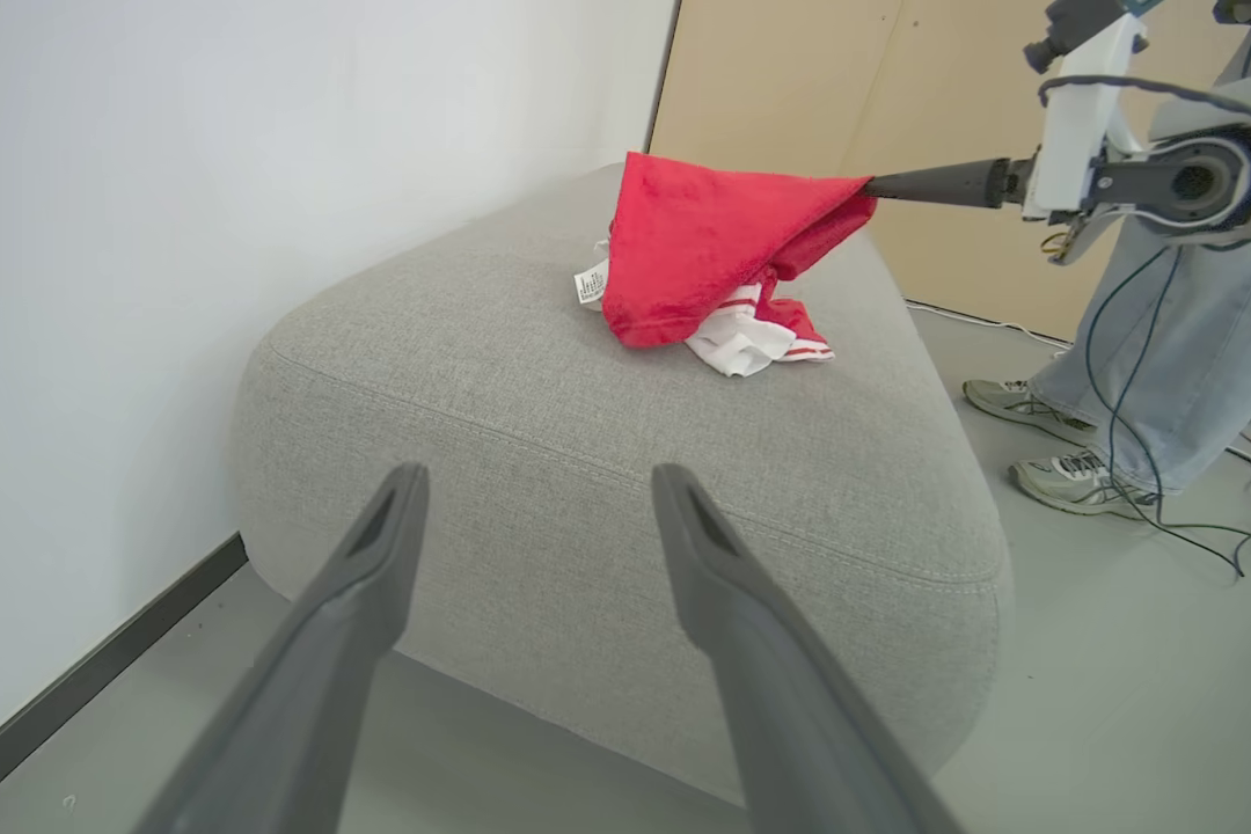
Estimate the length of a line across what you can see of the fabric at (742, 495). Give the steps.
Actual size ≈ 47.9 cm
Edges: (303, 304), (1007, 610)
Size in pixels = √((1007 − 303)² + (610 − 304)²) = 768 px
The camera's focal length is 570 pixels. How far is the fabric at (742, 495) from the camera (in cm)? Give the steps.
Distance from the camera = focal length × actual size / size in pixels = 570 × 47.9 / 768 = 35.6 cm
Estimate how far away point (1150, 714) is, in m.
0.599
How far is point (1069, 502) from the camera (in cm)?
88.5
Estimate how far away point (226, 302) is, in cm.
48.1
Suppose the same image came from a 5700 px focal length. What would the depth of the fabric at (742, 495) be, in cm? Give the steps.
Distance from the camera = focal length × actual size / size in pixels = 5700 × 47.9 / 768 = 355.5 cm
